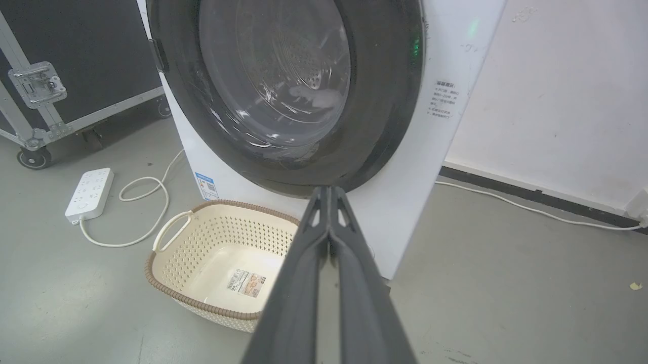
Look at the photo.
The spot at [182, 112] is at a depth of 60.1 centimeters.
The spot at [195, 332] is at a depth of 55.4 centimeters.
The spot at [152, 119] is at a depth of 128.3 centimeters.
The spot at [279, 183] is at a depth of 52.1 centimeters.
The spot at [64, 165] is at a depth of 97.2 centimeters.
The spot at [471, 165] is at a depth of 94.1 centimeters.
